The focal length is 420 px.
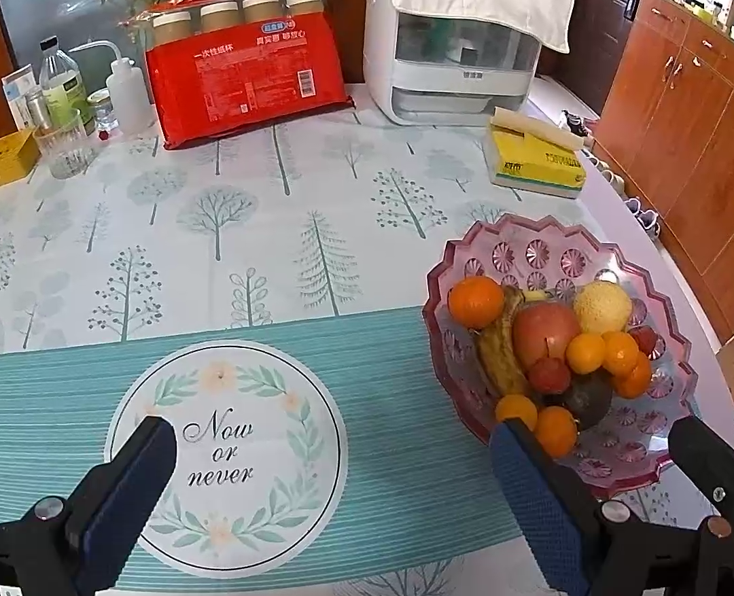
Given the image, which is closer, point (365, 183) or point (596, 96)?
point (365, 183)

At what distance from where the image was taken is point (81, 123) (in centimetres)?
47.7

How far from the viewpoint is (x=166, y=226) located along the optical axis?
0.445 metres

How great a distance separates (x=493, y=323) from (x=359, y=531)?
19.6cm

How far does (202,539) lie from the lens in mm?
257

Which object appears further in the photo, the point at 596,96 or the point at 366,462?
the point at 596,96

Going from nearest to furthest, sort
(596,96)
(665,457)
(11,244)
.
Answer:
(665,457) < (11,244) < (596,96)

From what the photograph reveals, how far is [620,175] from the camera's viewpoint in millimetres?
1895

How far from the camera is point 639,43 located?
1.461 meters

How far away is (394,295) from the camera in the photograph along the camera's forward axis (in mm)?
410

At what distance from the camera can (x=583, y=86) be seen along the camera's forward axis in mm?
2547

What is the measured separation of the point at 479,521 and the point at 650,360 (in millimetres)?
229

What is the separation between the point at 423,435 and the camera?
1.073 ft

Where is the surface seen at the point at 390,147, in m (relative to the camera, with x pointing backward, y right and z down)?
(-0.570, 0.036, -0.214)

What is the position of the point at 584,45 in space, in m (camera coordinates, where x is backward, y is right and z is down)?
(-2.381, 1.660, -1.857)

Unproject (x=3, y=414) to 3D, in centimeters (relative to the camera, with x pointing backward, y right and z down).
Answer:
(-28.1, -35.2, 11.4)

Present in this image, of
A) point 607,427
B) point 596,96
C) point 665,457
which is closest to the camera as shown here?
point 665,457

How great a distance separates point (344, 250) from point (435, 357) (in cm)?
18.9

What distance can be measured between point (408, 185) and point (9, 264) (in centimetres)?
53.6

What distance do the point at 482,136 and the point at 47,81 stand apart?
72.3 centimetres

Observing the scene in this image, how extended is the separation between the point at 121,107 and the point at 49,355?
422 mm

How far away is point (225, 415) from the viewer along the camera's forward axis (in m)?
0.320
